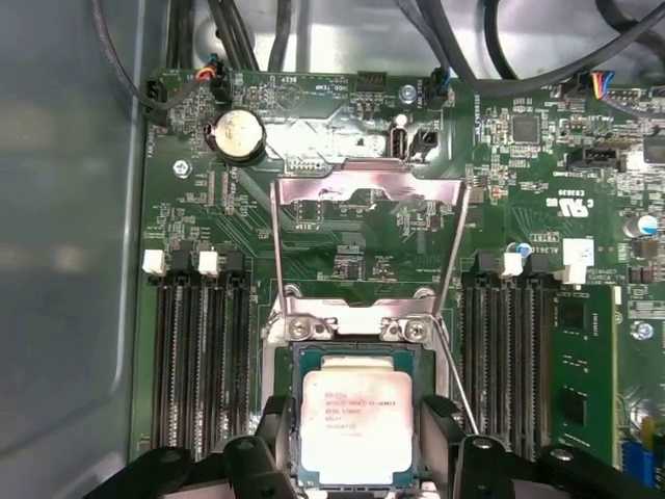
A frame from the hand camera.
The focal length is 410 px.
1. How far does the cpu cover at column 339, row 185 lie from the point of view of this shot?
6.7 inches.
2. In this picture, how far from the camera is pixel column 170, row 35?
7.5 inches.
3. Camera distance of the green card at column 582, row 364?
5.8 inches.
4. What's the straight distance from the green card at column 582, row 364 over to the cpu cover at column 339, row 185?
4.5 inches.
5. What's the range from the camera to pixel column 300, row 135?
6.9 inches.
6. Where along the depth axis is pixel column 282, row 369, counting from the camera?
6.5 inches.
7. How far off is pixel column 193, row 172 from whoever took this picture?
6.8 inches.
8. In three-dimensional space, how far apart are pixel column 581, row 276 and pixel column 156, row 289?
6.5 inches.
